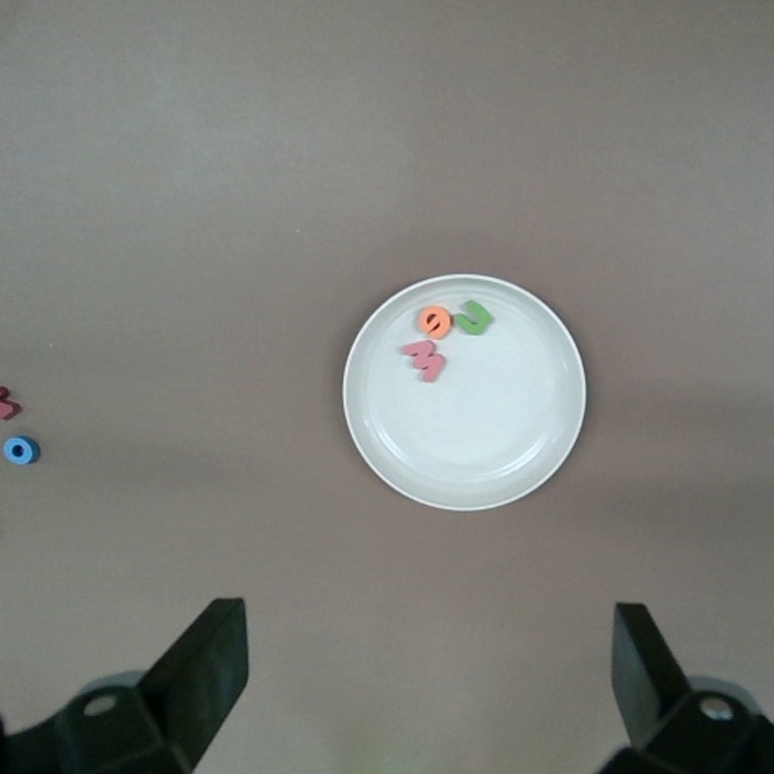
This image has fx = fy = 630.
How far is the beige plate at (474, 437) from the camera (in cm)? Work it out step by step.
True size ≈ 20.0 cm
Edges: (342, 392), (586, 392)
Size in pixels = 586 − 342 = 244 px
Distance from the camera = focal length × true size ÷ size in pixels = 630 × 20.0 ÷ 244 = 51.6 cm
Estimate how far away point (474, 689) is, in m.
0.60
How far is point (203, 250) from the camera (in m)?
0.51
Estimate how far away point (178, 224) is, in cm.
50.8
